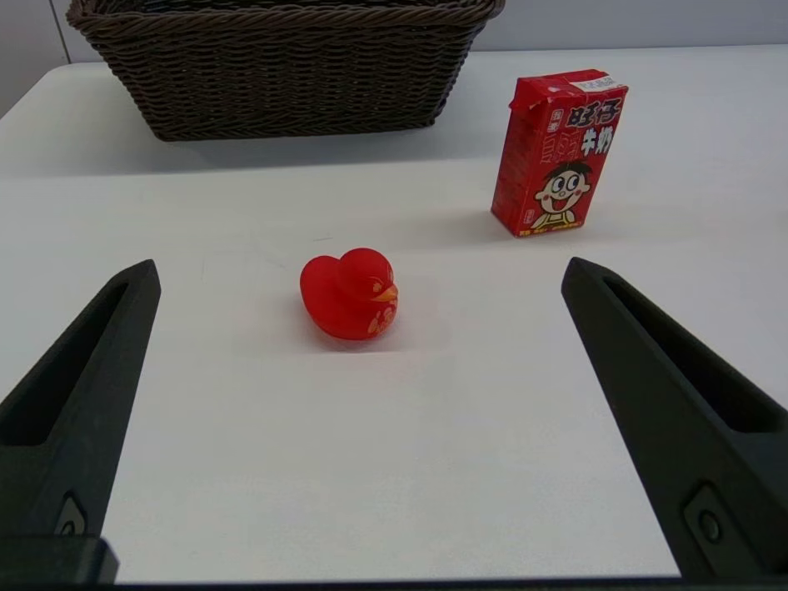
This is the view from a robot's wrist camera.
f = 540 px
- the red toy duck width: 4.4 centimetres.
